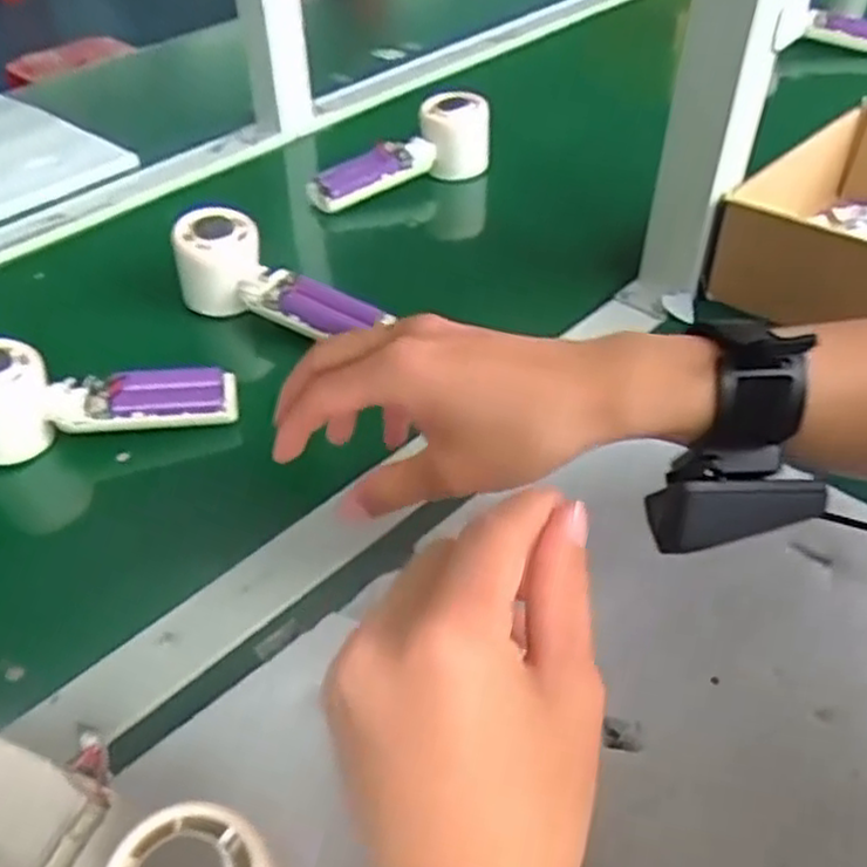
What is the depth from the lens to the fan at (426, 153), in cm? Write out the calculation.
Edges: (308, 186), (490, 141)
Physical size across the view ≈ 16.2 cm
Apparent size = √((490 − 308)² + (186 − 141)²) = 187 px
Focal length ≈ 830 px
Distance from the camera = focal length × physical size / apparent size = 830 × 16.2 / 187 = 71.9 cm
